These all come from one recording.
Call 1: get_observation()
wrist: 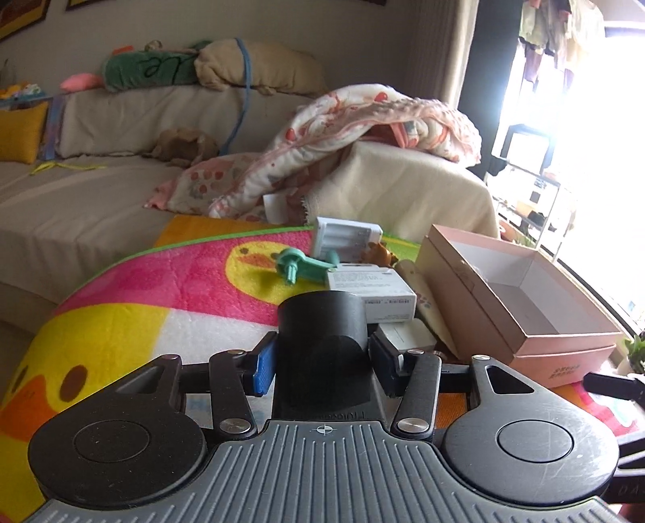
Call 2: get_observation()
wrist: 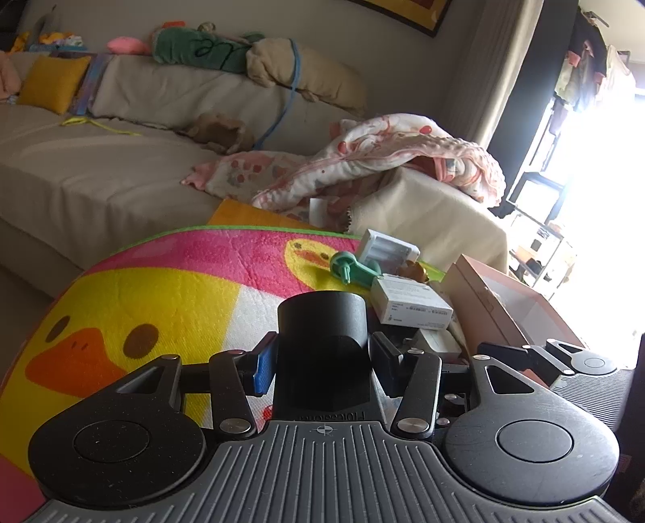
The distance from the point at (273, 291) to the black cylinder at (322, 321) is 0.145 m.
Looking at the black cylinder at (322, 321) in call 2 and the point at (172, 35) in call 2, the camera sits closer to the black cylinder at (322, 321) in call 2.
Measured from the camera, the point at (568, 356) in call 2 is 0.168 m away.
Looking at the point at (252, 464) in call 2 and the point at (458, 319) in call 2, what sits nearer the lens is the point at (252, 464) in call 2.
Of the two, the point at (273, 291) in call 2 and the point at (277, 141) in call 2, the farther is the point at (277, 141) in call 2.
